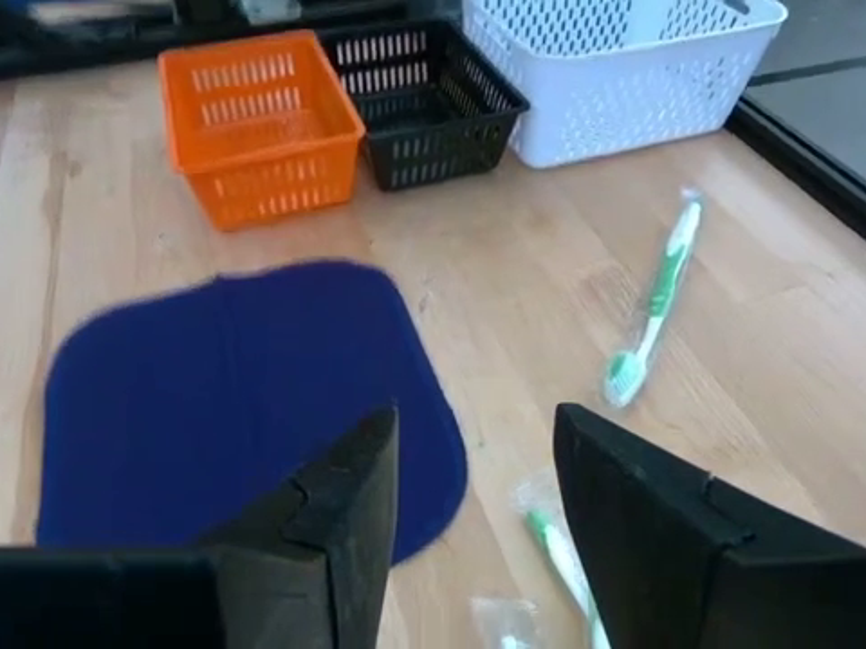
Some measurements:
Prompt: Coming at the toothbrush located at (625, 377) from the side opposite the gripper: is that from the right or left in the image?
Response: right

Prompt: In a left-right mirrored copy of this photo, which side shows the toothbrush located at (625, 377), left or right?
Response: left

